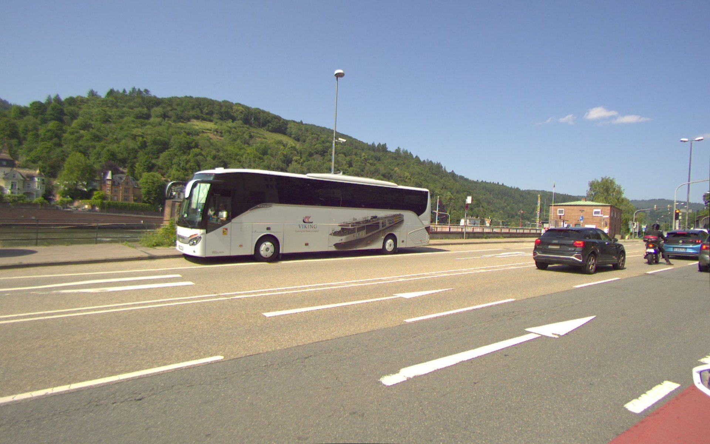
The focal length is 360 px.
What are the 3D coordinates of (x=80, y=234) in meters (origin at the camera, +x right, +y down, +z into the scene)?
(-12.07, 0.38, 15.85)

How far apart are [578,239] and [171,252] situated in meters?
14.7

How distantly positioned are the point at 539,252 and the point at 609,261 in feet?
10.5

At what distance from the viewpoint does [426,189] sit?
67.6 ft

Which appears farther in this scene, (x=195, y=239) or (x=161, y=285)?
(x=195, y=239)

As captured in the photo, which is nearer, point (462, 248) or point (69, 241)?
point (69, 241)

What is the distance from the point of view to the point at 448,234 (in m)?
32.0

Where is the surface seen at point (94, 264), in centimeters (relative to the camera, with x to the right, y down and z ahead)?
(-814, 119, 1126)

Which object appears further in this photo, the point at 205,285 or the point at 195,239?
the point at 195,239

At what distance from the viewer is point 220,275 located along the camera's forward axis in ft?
32.3

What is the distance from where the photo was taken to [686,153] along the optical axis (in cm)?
3605

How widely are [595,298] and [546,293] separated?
920 millimetres

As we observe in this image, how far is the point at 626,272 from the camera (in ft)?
37.7

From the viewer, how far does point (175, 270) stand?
10.4 metres

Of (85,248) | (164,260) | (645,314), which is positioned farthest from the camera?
(85,248)

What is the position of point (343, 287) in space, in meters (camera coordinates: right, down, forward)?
(-0.33, 1.37, 8.28)

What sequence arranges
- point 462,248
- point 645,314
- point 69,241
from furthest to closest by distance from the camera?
point 462,248, point 69,241, point 645,314

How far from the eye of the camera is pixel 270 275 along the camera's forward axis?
32.8 feet

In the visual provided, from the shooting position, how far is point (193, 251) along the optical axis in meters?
12.7

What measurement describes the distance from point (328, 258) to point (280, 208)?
274cm

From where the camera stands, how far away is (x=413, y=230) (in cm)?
2013

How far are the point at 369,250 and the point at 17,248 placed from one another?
13.9m

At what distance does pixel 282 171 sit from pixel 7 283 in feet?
28.9
